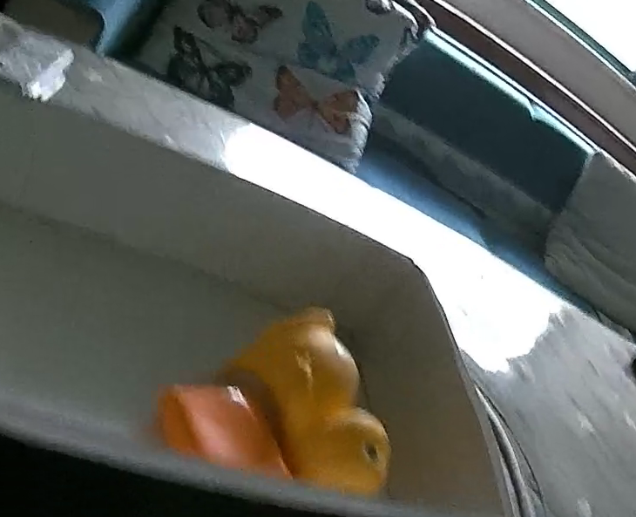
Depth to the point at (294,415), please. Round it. Estimated at 27 centimetres.
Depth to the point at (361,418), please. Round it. Estimated at 27 centimetres.
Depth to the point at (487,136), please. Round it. Estimated at 194 centimetres.
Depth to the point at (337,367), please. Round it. Estimated at 29 centimetres.
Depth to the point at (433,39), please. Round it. Estimated at 185 centimetres.
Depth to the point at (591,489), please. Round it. Estimated at 43 centimetres.
